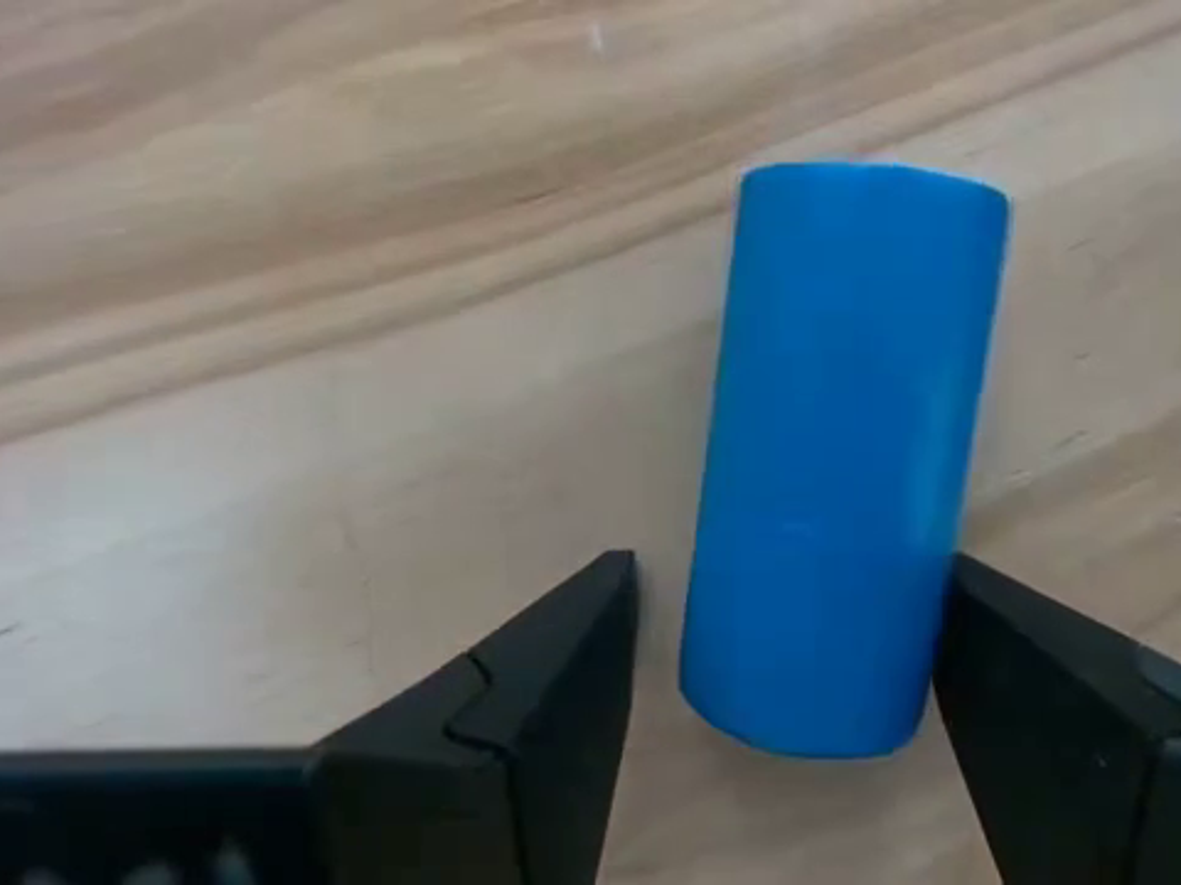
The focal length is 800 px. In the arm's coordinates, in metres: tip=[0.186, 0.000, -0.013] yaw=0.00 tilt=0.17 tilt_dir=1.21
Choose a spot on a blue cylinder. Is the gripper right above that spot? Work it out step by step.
Blue cylinder: pixel (847, 456)
Where the gripper would land: (788, 578)
Gap right in the picture: about 0.003 m
Gap up in the picture: about 0.022 m
Picture right, in the arm's axes = (cos(yaw), sin(yaw)) = (cos(0.00), sin(0.00)) = (1.000, 0.000)
Picture up, in the arm's axes = (-sin(yaw), cos(yaw)) = (0.000, 1.000)
Move = gap right * picture right + gap up * picture up = 0.003 * (1.000, 0.000) + 0.022 * (0.000, 1.000) = (0.003, 0.022) m
New position = tip + move = (0.186, 0.000) + (0.003, 0.022) = (0.189, 0.022) m
Length of the move = sqrt(0.003^2 + 0.022^2) = 0.022 m
Lined up (within 0.02 m)? 0.022 >= 0.02, so no
